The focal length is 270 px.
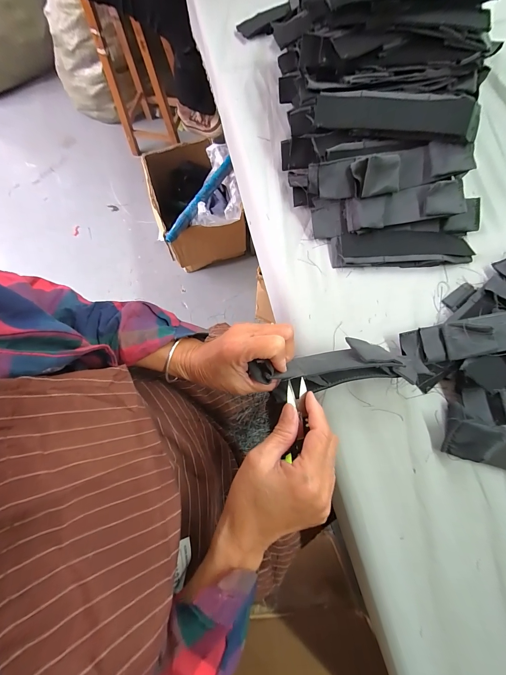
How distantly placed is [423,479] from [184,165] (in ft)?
4.33

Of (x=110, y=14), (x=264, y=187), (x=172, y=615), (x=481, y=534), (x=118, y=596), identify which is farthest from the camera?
(x=110, y=14)

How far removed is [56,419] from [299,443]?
0.603 feet

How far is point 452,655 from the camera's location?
0.28 metres

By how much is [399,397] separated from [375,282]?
0.16m

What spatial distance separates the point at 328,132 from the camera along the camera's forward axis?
15.48 inches

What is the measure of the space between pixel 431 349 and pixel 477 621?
29.4 centimetres

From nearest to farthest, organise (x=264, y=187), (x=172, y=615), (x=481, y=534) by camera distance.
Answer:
(x=172, y=615)
(x=481, y=534)
(x=264, y=187)

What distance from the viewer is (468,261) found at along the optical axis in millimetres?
386

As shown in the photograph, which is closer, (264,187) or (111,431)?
(111,431)

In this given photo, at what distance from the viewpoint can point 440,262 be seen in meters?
0.38

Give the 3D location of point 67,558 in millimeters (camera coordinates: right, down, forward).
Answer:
(-107, 127, 155)

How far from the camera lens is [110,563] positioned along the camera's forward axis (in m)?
0.17

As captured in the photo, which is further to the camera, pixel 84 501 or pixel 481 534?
pixel 481 534

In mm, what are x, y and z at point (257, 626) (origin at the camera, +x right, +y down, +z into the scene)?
(6, 443, 411)

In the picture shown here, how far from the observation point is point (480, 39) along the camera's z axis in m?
0.32

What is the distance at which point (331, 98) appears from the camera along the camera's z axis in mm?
356

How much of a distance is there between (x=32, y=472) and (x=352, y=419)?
309 mm

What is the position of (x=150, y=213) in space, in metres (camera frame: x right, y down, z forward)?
(-0.503, -0.606, 1.314)

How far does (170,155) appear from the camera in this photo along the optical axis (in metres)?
1.13

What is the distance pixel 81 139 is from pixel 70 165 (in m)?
0.30

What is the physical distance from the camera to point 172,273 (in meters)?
1.23

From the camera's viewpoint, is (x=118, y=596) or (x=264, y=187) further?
(x=264, y=187)
